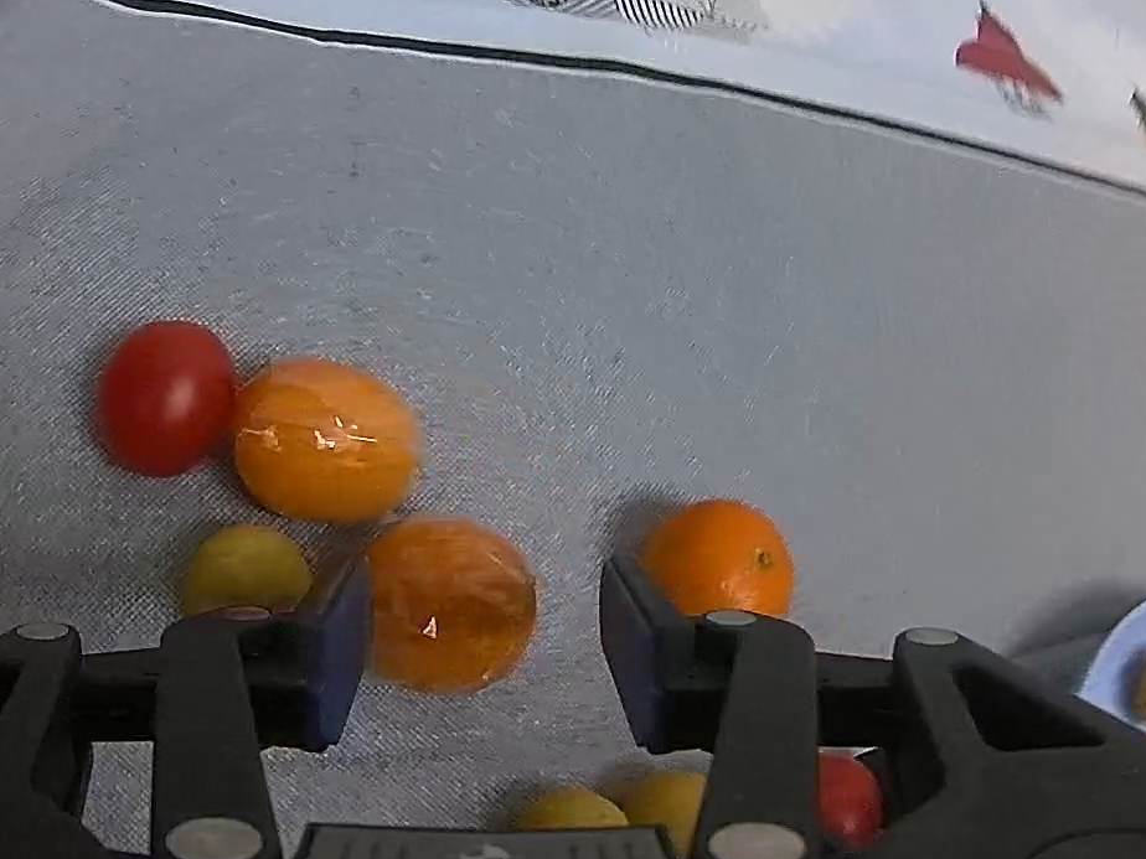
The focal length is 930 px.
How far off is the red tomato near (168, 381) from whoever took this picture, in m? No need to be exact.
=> Approximately 0.18m
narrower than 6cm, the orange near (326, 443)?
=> Yes
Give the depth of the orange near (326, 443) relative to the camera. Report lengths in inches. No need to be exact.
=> Approximately 7in
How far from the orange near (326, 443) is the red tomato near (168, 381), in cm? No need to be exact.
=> Approximately 4cm
